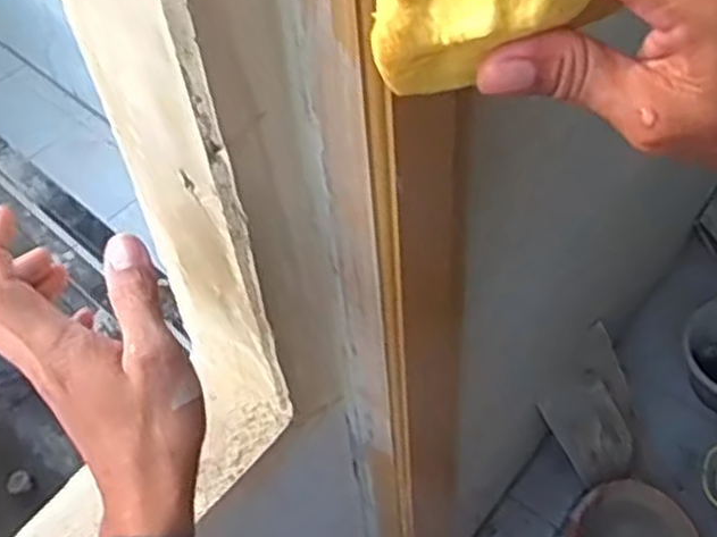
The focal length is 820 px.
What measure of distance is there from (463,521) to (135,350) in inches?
50.52

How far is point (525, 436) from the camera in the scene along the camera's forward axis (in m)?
1.609

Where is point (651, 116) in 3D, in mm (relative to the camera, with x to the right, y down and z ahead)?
(95, -49, 260)

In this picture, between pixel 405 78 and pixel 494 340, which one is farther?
pixel 494 340

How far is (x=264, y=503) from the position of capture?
1.440 metres

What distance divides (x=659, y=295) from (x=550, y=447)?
37.6cm

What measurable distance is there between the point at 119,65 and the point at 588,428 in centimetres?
126.4

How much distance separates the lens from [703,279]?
1.709 metres

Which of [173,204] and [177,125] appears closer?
[177,125]

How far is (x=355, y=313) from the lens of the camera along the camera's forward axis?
0.594 meters

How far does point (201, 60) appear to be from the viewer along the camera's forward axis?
0.386 meters

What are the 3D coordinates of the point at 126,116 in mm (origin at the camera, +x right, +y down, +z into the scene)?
(-131, -87, 473)

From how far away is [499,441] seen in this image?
1.591 meters

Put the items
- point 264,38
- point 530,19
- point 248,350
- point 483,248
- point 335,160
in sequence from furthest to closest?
point 483,248, point 248,350, point 335,160, point 264,38, point 530,19

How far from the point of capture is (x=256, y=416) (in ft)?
2.154

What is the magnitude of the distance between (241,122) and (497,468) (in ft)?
4.258

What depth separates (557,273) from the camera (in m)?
1.604

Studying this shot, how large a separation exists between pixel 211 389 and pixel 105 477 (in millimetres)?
255

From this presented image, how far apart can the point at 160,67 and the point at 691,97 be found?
25.9 centimetres

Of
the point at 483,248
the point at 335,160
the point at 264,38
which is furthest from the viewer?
the point at 483,248

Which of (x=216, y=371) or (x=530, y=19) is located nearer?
(x=530, y=19)

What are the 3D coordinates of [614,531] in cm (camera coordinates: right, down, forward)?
(45.1, 46.4, 144.4)

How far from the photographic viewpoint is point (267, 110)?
1.453 feet
